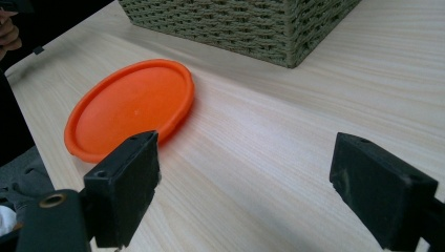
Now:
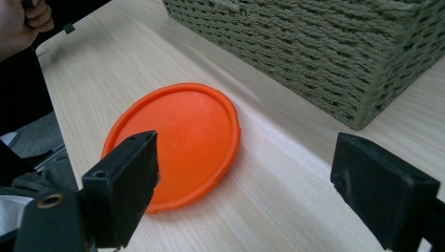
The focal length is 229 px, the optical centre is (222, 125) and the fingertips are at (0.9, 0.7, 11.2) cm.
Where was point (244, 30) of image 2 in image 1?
[190, 8]
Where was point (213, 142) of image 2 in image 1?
[170, 101]
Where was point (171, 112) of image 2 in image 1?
[132, 88]
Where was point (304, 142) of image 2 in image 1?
[251, 85]
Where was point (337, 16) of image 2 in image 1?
out of view
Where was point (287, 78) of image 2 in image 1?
[231, 40]
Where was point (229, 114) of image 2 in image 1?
[182, 76]
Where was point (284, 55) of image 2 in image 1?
[223, 17]
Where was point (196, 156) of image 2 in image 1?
[156, 115]
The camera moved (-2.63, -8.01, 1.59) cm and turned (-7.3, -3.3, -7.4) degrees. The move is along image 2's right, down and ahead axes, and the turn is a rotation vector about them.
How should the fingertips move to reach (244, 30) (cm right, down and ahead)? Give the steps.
Same point in image 1: (190, 8)
Lens distortion: small
Without the rotation = (190, 8) rotated by (7.3, 3.3, 7.4) degrees = (220, -33)
Parallax in y = -33 − 30 = -63 px
Pixels from centre = -33 − 125 = -158 px
Depth = (focal length × move down − pixels from centre × move ahead) / parallax = (229 × (-8.01) − (-158) × 1.59) / (-63) = (-1834.29 − (-251.22)) / (-63) = -1583.07 / (-63) = 25.1 cm
Right of the camera = (x − centre x) × depth / focal length = (244 − 222) × 25.1 / 229 = 2.4 cm
Down from the camera = (y − centre y) × depth / focal length = (30 − 125) × 25.1 / 229 = -10.4 cm
Offset = (right, down, depth) − fingertips = (2.4, -10.4, 25.1) − (0.9, 0.7, 11.2) = (1.5, -11.1, 13.9) cm
Between the fingers? no
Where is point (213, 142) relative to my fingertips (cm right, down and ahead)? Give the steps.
Same point in image 1: (170, 101)
Lens distortion: small
Without the rotation = (170, 101) rotated by (7.3, 3.3, 7.4) degrees = (188, 66)
Parallax in y = 66 − 142 = -76 px
Pixels from centre = 66 − 125 = -59 px
Depth = (focal length × move down − pixels from centre × move ahead) / parallax = (229 × (-8.01) − (-59) × 1.59) / (-76) = (-1834.29 − (-93.81)) / (-76) = -1740.48 / (-76) = 22.9 cm
Right of the camera = (x − centre x) × depth / focal length = (213 − 222) × 22.9 / 229 = -0.9 cm
Down from the camera = (y − centre y) × depth / focal length = (142 − 125) × 22.9 / 229 = 1.7 cm
Offset = (right, down, depth) − fingertips = (-0.9, 1.7, 22.9) − (0.9, 0.7, 11.2) = (-1.8, 1.0, 11.7) cm
Between the fingers? no
